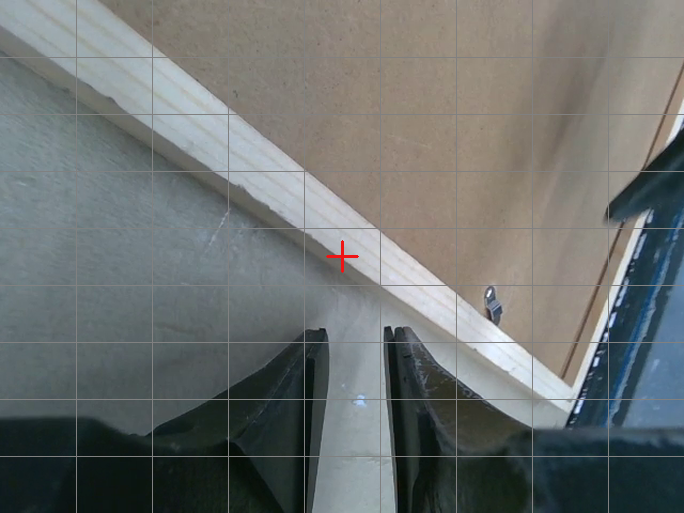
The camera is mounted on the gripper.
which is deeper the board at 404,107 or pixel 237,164 the board at 404,107
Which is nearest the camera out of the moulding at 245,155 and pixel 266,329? the moulding at 245,155
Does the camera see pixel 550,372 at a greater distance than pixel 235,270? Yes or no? yes
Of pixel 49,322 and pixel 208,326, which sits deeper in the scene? pixel 208,326
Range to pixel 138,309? approx. 12.1 centimeters
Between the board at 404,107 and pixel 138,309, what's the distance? approx. 10.3 centimeters
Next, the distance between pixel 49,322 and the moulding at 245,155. approx. 5.9 centimeters
